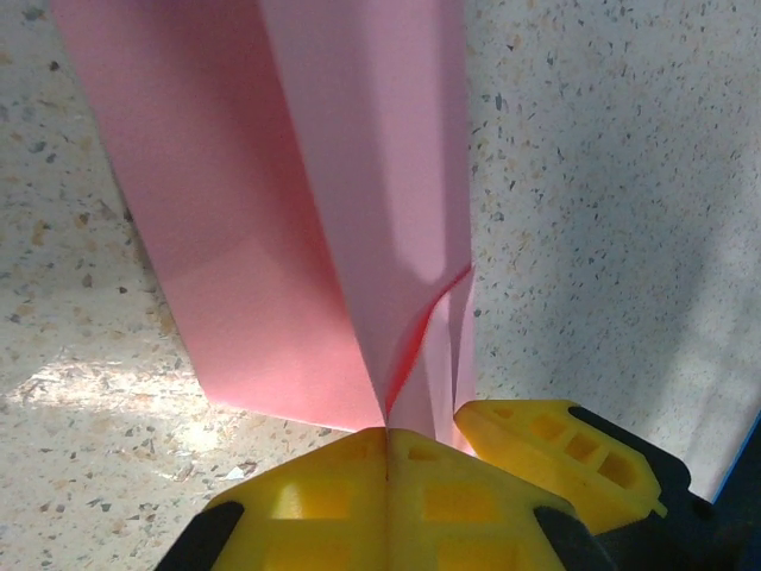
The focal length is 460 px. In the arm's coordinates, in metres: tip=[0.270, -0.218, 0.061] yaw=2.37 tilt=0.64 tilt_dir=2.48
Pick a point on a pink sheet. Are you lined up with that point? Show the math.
Pink sheet: at (307, 278)
Going straight down, the gripper lands at: (287, 356)
Gap right in the picture ≈ 0.007 m
Gap up in the picture ≈ 0.022 m
Picture right, in the arm's axes = (cos(yaw), sin(yaw)) = (cos(2.37), sin(2.37)) = (-0.717, 0.697)
Picture up, in the arm's axes = (-sin(yaw), cos(yaw)) = (-0.697, -0.717)
Move = gap right × picture right + gap up × picture up = 0.007 × (-0.717, 0.697) + 0.022 × (-0.697, -0.717) = (-0.020, -0.011) m
Target = tip + move = (0.270, -0.218) + (-0.020, -0.011) = (0.250, -0.229) m
Distance to move = √((-0.020)² + (-0.011)²) = 0.023 m
Lined up (within 0.02 m)? 0.023 ≥ 0.02, so no
